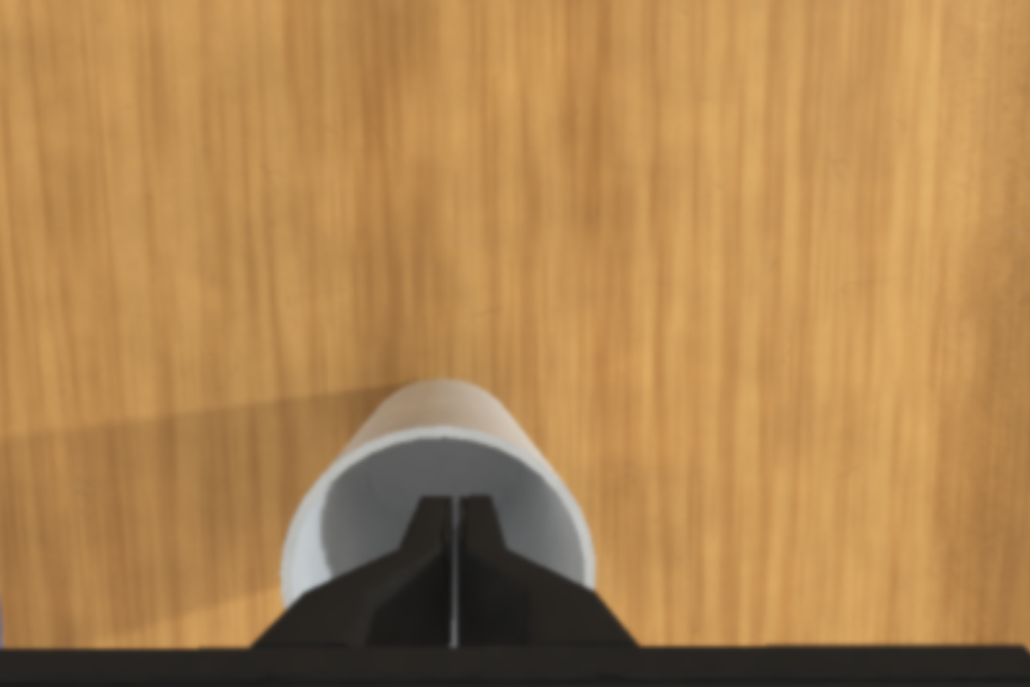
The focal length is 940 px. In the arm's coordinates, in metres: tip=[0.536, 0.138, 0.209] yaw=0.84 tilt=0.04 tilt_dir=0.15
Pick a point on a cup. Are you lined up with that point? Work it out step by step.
Cup: pixel (434, 466)
Where the gripper would land: (450, 310)
Gap right in the image ≈ -0.006 m
Gap up in the image ≈ -0.058 m
Image right, in the arm's axes = (cos(yaw), sin(yaw)) = (cos(0.84), sin(0.84)) = (0.667, 0.745)
Image up, in the arm's axes = (-sin(yaw), cos(yaw)) = (-0.745, 0.667)
Move = gap right × image right + gap up × image up = -0.006 × (0.667, 0.745) + (-0.058) × (-0.745, 0.667) = (0.039, -0.043) m
Goal = tip + move = (0.536, 0.138) + (0.039, -0.043) = (0.575, 0.095) m
Length of the move = √(0.039² + (-0.043)²) = 0.058 m
Lined up (within 0.02 m)? 0.058 ≥ 0.02, so no
